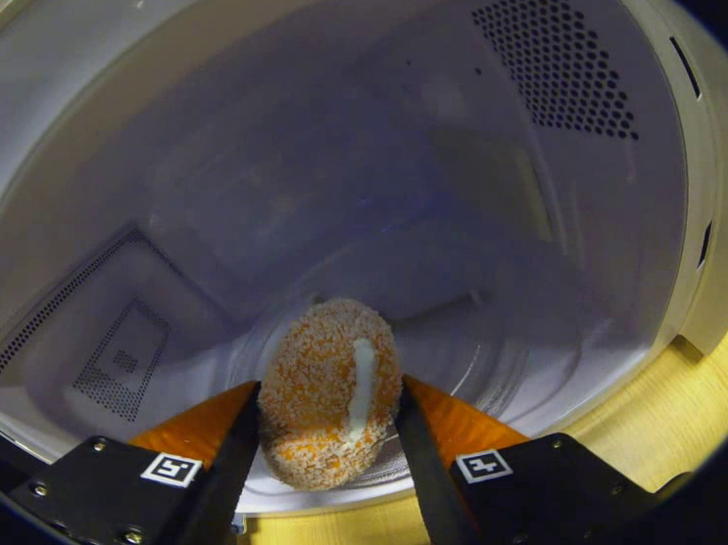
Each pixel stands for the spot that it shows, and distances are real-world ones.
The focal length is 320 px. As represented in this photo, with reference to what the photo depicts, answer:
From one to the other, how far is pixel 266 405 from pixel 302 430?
0.065 feet

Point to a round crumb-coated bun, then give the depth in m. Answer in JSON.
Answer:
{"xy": [330, 394], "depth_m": 0.105}

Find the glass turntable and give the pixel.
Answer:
(482, 355)

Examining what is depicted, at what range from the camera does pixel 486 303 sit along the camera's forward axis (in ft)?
0.591

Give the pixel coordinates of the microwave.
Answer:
(306, 140)

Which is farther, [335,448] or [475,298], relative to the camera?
[475,298]

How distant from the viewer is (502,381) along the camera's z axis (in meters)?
0.139

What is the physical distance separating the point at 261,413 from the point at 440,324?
120mm

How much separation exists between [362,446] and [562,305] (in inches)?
5.14

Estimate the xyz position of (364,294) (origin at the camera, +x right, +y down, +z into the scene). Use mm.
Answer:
(0, 19, 244)

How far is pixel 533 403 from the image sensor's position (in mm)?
121

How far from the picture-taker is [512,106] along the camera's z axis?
108 millimetres

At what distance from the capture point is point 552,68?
0.068m

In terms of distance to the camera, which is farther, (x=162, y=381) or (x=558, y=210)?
(x=162, y=381)

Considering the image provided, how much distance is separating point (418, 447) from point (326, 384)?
0.043m

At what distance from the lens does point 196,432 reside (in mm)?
82

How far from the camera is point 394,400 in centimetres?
11.4

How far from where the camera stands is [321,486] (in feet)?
0.307

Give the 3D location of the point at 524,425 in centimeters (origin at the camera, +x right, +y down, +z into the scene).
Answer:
(7.7, 8.1, 11.5)

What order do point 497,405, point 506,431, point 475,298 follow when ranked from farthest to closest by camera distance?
point 475,298
point 497,405
point 506,431
